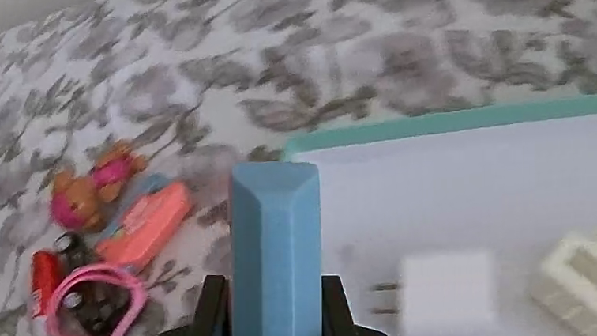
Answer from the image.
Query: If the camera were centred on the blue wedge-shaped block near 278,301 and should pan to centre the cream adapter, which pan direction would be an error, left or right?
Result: left
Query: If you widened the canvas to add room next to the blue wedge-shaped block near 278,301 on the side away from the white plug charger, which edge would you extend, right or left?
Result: left
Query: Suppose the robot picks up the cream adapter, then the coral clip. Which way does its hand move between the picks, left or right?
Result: left
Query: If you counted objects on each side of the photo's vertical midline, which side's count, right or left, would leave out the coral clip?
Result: right
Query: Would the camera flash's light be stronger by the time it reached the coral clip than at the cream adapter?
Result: no
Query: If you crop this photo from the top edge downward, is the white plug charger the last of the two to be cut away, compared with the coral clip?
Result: yes
